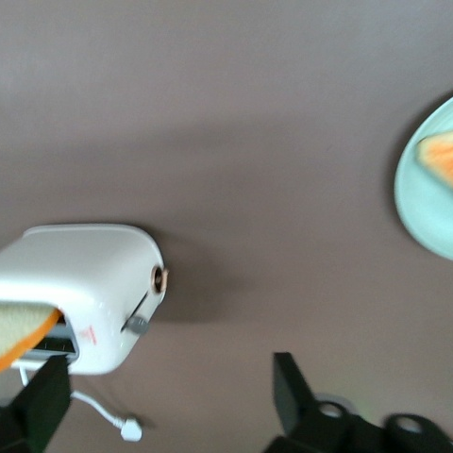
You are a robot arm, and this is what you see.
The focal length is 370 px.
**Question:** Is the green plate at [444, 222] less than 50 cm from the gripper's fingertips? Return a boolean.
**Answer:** True

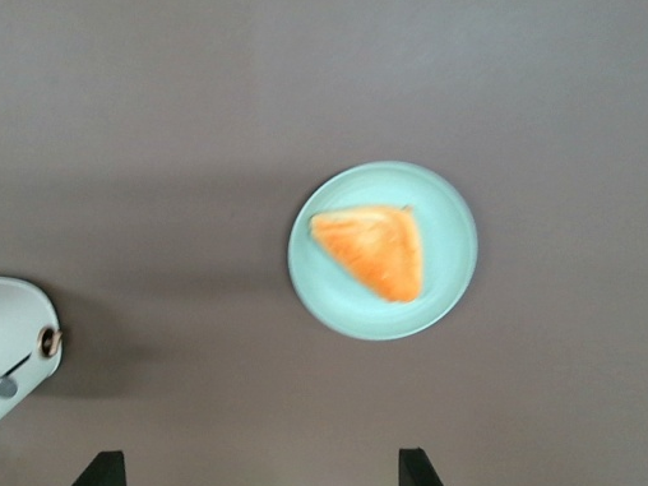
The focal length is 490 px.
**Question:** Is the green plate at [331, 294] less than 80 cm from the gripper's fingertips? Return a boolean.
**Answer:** True

